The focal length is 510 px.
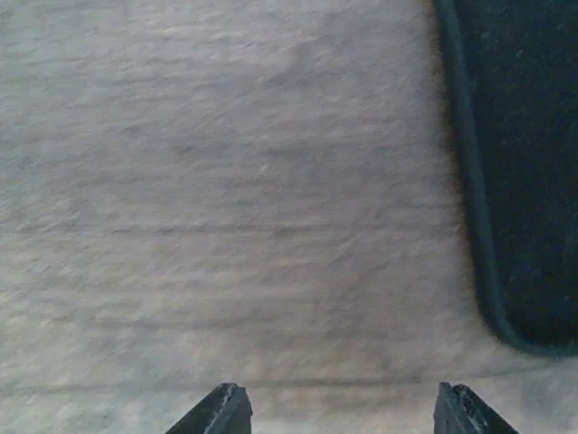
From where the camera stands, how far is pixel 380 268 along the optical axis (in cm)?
12.8

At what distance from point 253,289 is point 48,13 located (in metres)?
0.095

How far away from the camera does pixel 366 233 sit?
130 mm

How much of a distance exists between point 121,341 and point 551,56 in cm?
13.5

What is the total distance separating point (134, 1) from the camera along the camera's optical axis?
0.477 feet

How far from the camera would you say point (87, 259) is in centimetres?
13.4

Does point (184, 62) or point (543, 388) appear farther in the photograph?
point (184, 62)

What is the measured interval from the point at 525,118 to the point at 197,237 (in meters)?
0.091

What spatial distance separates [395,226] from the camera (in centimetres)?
13.0

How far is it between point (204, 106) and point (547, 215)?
3.71 inches

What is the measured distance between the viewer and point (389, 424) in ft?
0.400

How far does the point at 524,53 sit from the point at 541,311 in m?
0.068

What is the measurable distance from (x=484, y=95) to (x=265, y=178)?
0.202 ft

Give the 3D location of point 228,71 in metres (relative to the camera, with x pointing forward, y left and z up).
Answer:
(0.140, 0.016, 0.039)

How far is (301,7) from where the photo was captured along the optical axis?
14.2 centimetres

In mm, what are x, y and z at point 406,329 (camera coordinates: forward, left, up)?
(125, -30, -29)

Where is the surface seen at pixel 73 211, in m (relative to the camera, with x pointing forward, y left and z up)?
(0.136, 0.056, 0.001)

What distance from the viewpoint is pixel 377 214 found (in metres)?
0.131

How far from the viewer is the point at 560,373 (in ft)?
0.396
